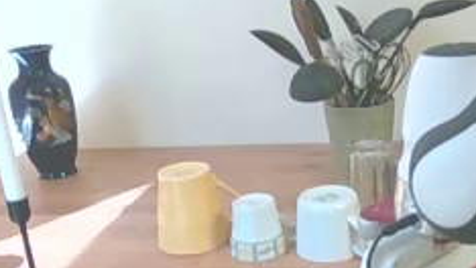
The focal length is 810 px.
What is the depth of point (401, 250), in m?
0.763
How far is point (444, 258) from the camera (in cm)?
82.9
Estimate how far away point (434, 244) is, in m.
0.800
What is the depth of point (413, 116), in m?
0.745
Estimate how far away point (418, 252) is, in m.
0.783
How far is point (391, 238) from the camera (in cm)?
76.7
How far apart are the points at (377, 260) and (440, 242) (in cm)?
7.7
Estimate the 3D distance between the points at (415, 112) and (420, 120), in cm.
0.9
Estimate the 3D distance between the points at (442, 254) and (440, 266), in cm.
1.3
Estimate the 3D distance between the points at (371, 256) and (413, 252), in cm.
4.8
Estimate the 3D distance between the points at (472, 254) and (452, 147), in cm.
26.8
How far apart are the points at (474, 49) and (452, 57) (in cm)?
2.7
